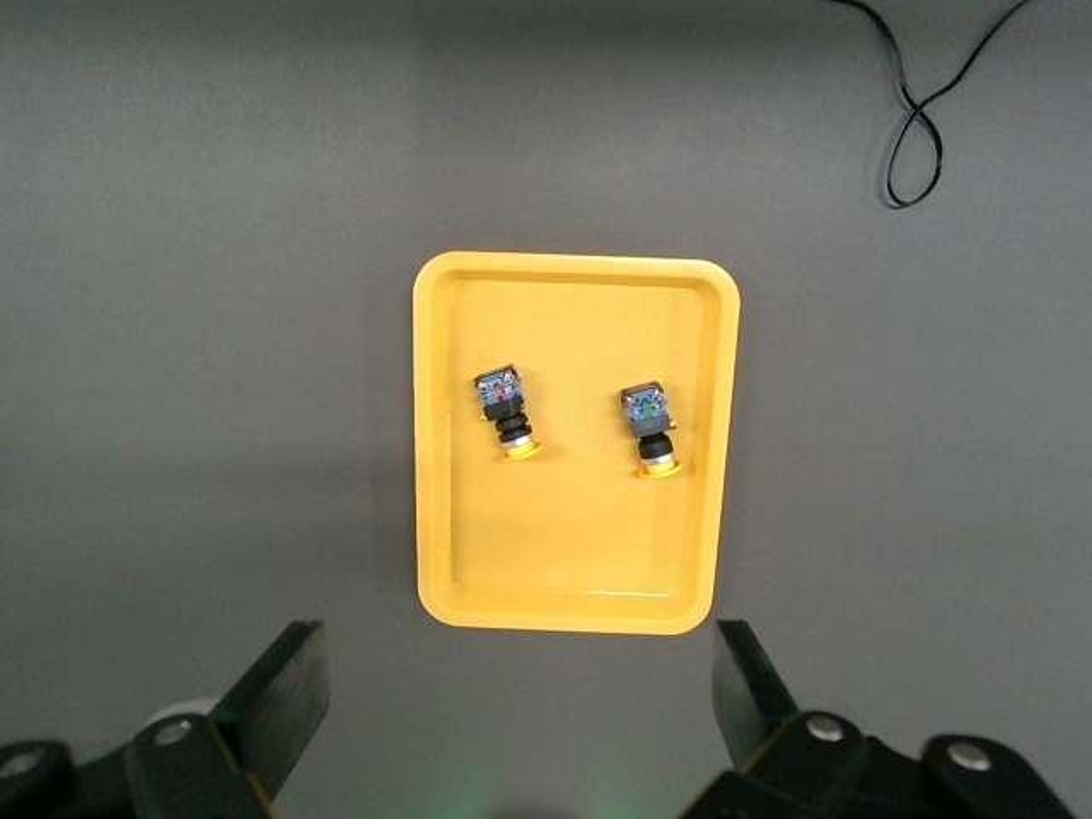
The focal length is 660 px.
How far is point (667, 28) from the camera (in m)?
0.512
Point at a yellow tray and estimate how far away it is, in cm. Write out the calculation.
Position in the image: (555, 538)
Edges: (563, 628), (577, 256)
Span in the image = sqrt((577 - 563)^2 + (628 - 256)^2) = 372 px
Physical span: about 33.0 cm
Depth = focal length * physical span / span in the image = 660 * 33.0 / 372 = 58.5 cm
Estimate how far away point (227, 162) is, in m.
0.547
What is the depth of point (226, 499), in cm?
61.4
